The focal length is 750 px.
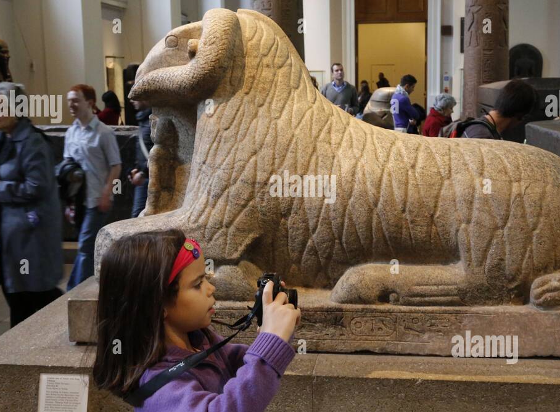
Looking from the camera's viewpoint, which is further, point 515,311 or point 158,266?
point 515,311

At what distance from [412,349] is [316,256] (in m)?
0.48

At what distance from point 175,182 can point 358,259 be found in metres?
0.85

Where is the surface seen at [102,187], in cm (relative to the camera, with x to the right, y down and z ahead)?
(-111, -12, 472)

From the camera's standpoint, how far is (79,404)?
8.65 ft

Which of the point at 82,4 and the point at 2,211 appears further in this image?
the point at 82,4

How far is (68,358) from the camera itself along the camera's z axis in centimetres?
271

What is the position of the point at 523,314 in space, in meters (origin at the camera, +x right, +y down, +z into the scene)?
(0.85, 0.38, 2.57)

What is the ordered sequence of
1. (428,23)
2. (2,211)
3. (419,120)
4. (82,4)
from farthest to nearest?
(428,23), (82,4), (419,120), (2,211)

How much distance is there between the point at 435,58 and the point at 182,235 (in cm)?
1599

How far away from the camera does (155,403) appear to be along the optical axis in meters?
1.59

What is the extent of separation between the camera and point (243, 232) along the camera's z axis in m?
2.70

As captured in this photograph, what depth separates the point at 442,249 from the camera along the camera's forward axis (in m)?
2.66

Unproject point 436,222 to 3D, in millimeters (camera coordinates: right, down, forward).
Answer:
(554, 58, 2624)

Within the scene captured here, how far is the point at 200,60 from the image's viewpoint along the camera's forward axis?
2.70 meters

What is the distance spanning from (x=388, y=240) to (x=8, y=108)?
2.18 meters

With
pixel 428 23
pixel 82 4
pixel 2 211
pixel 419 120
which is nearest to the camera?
pixel 2 211

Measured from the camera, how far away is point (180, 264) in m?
1.66

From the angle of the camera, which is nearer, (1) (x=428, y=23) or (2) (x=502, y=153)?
(2) (x=502, y=153)

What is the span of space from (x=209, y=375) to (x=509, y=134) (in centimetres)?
841

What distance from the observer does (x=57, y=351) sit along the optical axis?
277 cm

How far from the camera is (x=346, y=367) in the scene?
2.58 metres

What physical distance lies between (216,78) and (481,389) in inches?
55.8
